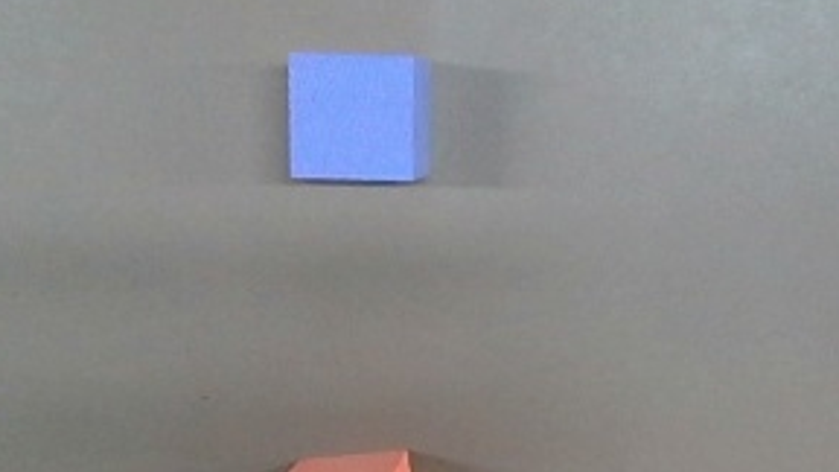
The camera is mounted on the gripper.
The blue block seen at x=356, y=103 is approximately 7 centimetres in width.
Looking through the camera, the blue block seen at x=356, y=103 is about 54 centimetres away.
